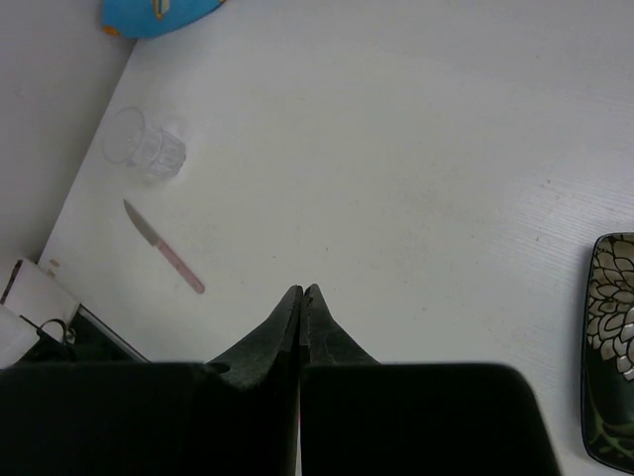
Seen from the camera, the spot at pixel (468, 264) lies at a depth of forty centimetres.
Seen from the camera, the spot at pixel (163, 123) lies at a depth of sixty-three centimetres.
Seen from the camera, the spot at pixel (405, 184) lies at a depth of forty-four centimetres.
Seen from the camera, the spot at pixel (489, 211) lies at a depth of forty centimetres.
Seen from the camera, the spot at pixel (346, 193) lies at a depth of forty-seven centimetres.
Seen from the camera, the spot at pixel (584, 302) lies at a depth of thirty-four centimetres.
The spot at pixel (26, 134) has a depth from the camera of sixty-five centimetres.
